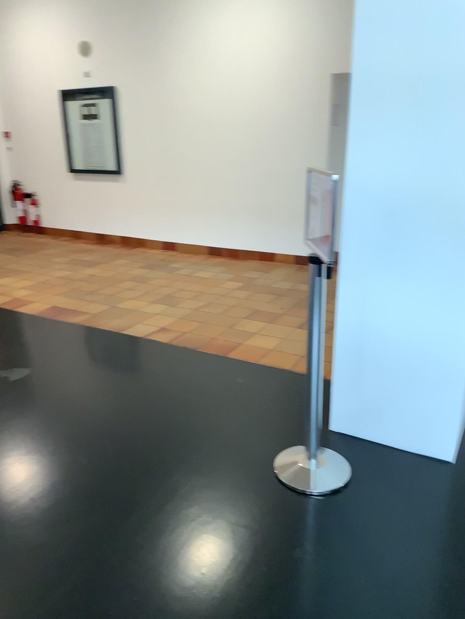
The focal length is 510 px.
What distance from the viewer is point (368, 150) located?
225cm

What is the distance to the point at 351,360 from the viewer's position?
258 cm

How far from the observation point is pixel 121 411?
9.71 ft

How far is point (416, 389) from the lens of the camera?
2445 millimetres

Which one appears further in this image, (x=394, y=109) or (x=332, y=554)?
(x=394, y=109)

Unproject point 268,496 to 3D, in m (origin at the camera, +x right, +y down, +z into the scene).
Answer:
(0.16, 0.85, 2.26)

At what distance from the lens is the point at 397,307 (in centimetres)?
238

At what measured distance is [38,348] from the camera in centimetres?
382

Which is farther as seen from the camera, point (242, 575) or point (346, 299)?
point (346, 299)

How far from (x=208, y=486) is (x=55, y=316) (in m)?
2.65

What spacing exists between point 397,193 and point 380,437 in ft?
4.01

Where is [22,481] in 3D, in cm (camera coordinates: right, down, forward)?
(-96, 82, 235)

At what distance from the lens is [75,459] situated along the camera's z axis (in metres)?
2.51

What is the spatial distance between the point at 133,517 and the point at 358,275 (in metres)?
1.46

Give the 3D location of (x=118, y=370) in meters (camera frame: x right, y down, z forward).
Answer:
(-0.76, 0.45, 3.47)

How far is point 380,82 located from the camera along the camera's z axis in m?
2.15

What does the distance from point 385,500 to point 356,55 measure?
1.91m

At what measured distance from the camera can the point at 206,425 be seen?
2.81 meters

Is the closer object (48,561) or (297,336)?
(48,561)

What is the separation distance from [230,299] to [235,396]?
6.18 feet

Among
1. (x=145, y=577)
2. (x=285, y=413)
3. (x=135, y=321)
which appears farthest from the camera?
(x=135, y=321)

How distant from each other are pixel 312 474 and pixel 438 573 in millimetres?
625

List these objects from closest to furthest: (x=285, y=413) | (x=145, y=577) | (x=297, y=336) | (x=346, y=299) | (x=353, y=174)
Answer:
(x=145, y=577), (x=353, y=174), (x=346, y=299), (x=285, y=413), (x=297, y=336)
